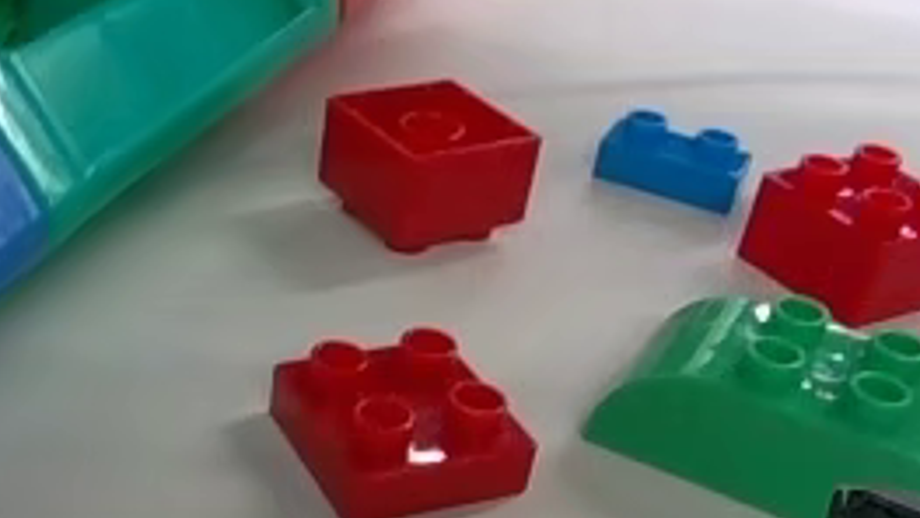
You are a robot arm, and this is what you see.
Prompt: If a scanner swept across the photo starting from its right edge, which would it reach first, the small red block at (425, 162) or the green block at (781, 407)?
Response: the green block

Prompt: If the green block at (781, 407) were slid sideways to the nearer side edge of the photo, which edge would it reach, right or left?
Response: right

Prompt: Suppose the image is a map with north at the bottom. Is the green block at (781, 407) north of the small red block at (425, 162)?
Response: yes

